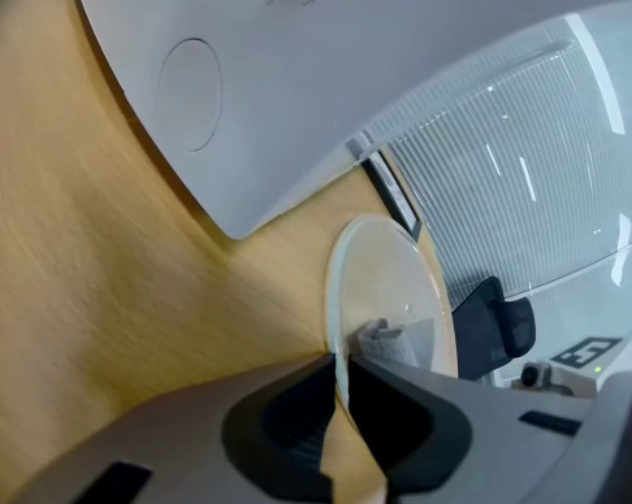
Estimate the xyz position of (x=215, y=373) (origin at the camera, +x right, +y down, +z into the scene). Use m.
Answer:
(-0.042, 0.049, 0.068)

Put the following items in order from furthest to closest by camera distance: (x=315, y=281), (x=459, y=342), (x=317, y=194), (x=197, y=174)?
1. (x=459, y=342)
2. (x=317, y=194)
3. (x=315, y=281)
4. (x=197, y=174)

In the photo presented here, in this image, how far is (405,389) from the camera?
0.057m

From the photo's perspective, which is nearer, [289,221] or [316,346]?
[316,346]

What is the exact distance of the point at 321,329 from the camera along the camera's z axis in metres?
0.116

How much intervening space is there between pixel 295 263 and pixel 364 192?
17.4 cm

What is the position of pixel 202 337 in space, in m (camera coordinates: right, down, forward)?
(-0.047, 0.034, 0.072)

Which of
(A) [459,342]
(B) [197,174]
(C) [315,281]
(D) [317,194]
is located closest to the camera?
(B) [197,174]

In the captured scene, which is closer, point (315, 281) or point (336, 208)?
point (315, 281)

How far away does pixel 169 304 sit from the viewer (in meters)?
0.068

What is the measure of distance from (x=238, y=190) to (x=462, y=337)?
3.298 ft

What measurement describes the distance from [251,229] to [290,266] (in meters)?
0.050

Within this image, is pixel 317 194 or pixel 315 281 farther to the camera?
pixel 317 194

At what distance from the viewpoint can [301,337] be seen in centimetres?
10.4

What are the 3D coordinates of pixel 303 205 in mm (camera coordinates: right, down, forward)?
(-10, -36, 151)

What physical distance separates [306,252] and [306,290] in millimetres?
27

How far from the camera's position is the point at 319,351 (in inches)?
4.28

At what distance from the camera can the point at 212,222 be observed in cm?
9.4

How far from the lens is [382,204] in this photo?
28.7 cm

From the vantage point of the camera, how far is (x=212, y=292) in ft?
0.269

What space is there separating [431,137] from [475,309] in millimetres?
735

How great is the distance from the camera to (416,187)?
67.1cm

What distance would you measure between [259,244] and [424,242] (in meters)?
0.409
